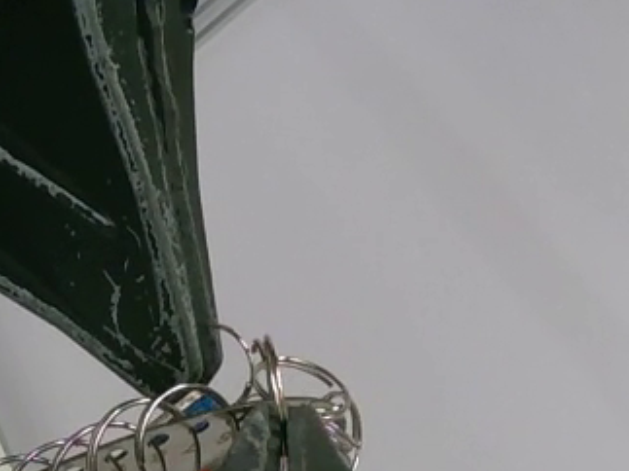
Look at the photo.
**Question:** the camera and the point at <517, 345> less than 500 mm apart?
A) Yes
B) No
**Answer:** B

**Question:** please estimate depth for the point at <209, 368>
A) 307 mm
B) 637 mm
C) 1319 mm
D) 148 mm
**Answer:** D

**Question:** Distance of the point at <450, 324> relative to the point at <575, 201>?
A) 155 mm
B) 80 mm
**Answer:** A

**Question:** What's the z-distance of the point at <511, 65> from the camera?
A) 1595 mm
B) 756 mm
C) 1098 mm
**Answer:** B

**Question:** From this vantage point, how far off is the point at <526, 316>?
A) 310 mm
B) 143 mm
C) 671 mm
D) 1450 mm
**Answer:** C

